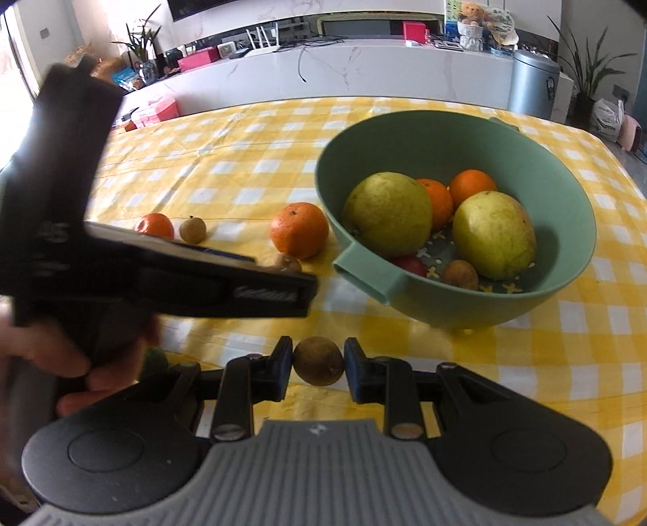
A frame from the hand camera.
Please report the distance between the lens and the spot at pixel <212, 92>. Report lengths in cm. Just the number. 154.6
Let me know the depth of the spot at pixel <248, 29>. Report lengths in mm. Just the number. 1386
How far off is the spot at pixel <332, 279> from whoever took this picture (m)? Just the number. 0.226
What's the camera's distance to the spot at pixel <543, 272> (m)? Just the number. 0.175
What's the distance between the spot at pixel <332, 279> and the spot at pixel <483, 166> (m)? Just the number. 0.171
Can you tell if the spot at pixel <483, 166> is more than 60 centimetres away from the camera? no
